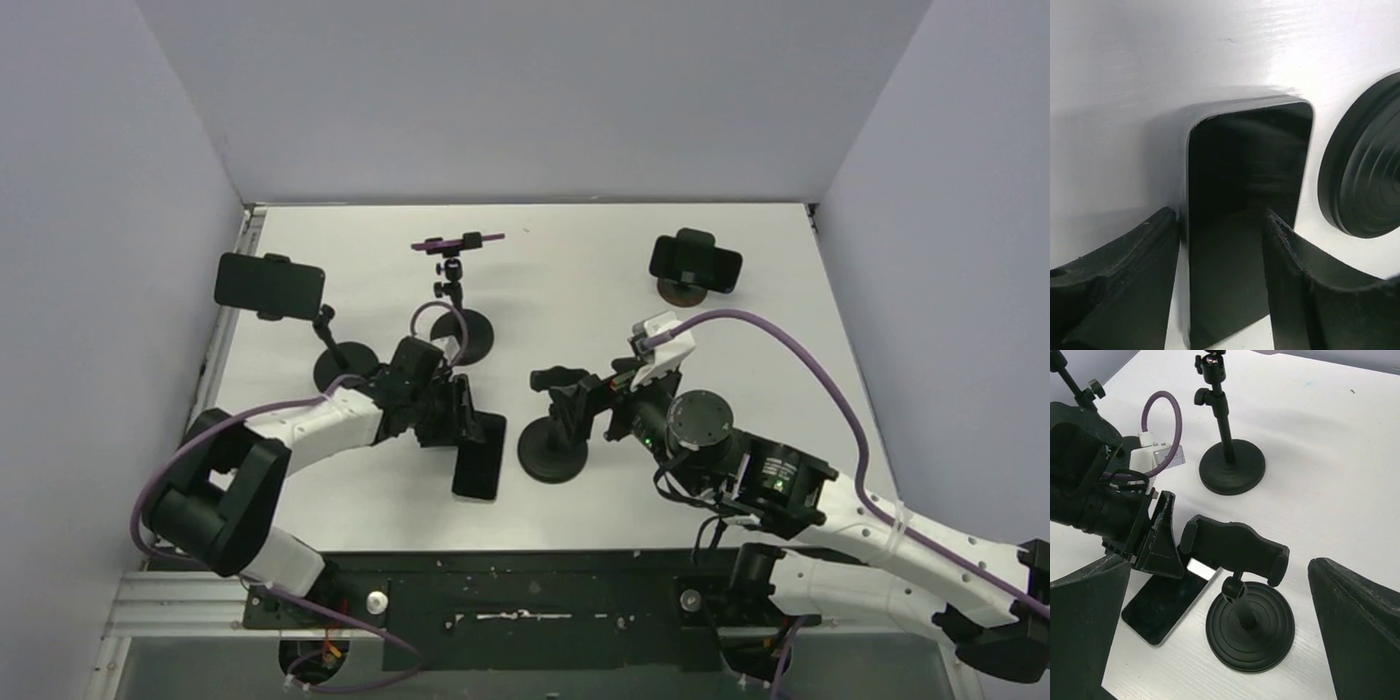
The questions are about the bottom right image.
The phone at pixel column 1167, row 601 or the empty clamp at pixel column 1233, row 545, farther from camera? phone
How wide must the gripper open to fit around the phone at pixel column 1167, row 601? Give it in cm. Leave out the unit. 10.7
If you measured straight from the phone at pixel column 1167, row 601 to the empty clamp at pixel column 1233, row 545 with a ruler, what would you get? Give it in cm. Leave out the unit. 23.4
